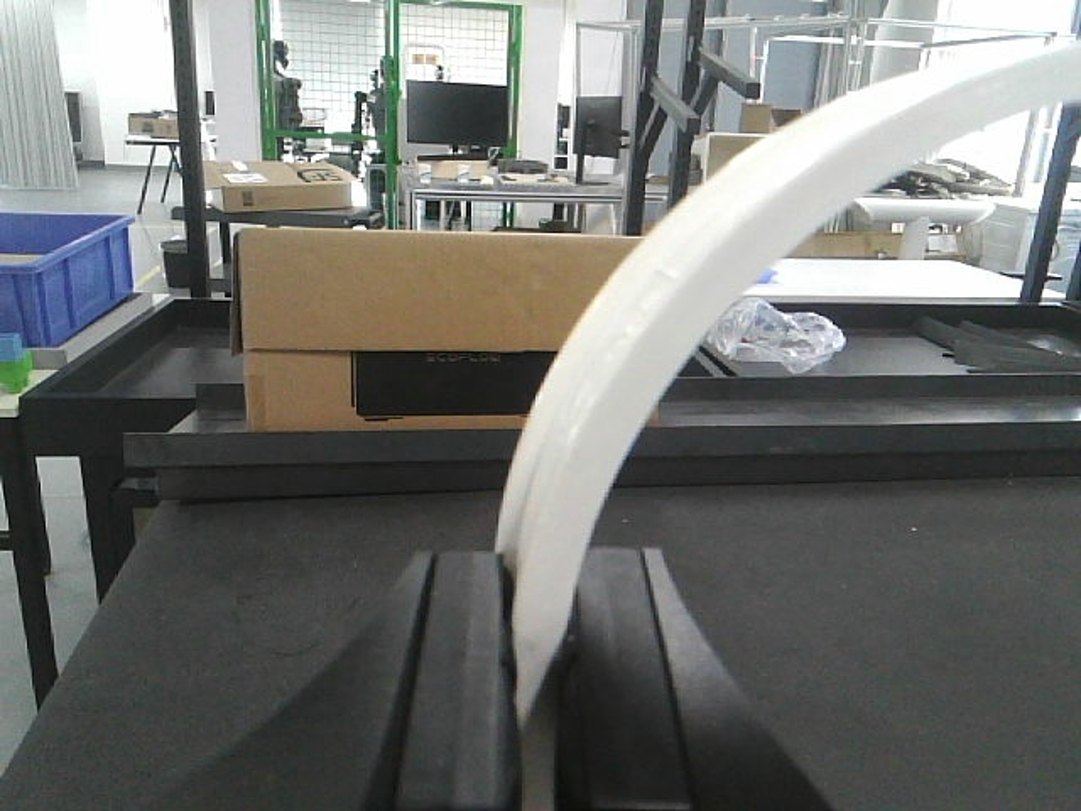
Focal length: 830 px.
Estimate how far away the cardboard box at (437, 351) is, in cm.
92.1
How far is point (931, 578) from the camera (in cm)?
82.0
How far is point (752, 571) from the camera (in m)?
0.82
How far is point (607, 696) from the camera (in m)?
0.08
